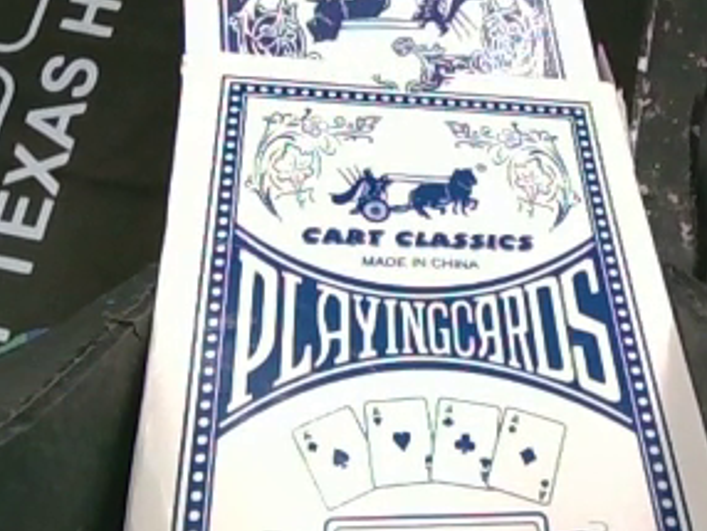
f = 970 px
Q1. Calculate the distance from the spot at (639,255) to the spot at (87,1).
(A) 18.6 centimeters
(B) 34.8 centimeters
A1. B

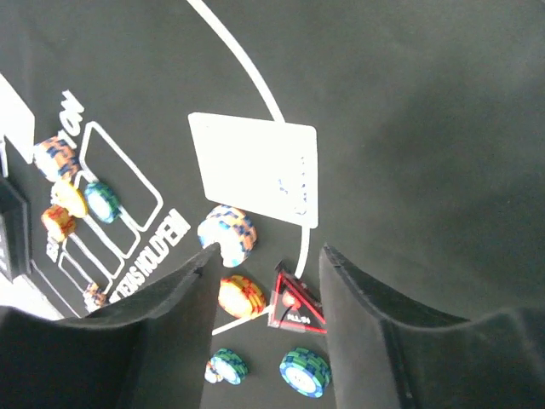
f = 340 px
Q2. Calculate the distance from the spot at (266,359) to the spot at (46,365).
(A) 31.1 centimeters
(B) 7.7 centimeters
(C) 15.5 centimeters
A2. A

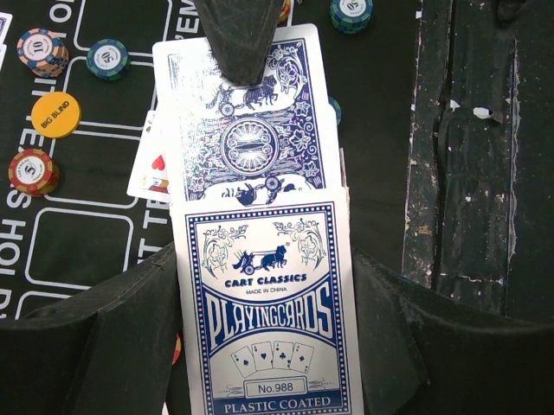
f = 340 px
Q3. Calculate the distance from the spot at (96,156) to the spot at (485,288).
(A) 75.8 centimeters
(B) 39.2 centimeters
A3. B

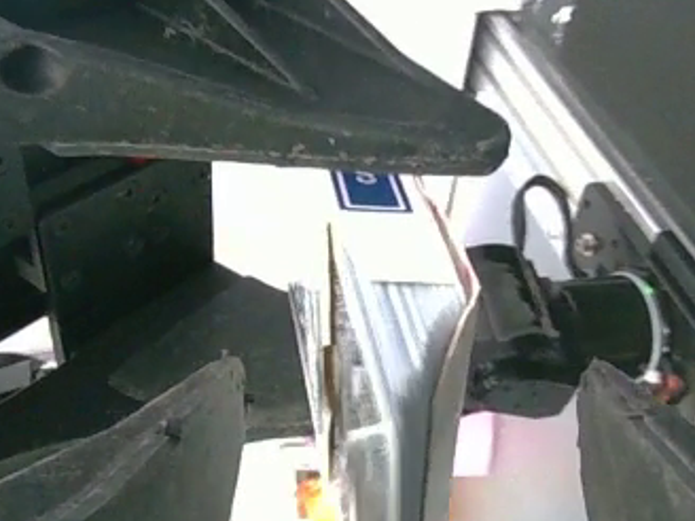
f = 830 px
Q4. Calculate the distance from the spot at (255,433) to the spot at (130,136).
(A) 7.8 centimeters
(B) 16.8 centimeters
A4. A

